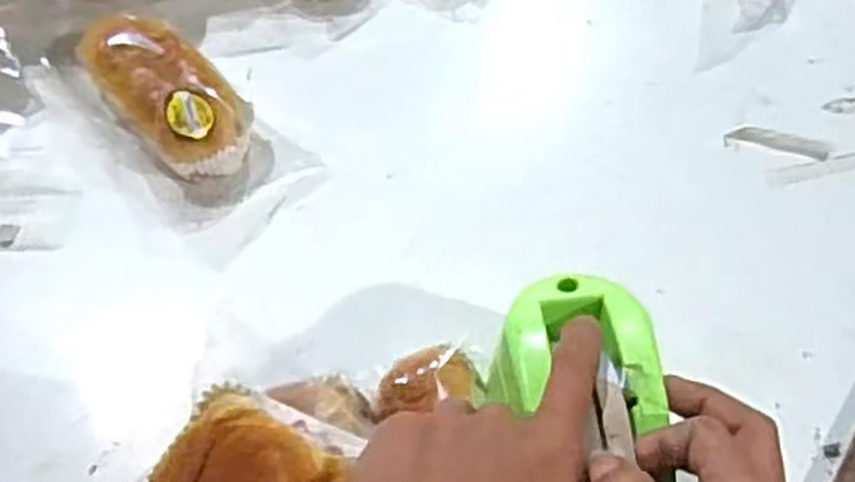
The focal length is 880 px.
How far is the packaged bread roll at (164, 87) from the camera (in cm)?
58.9
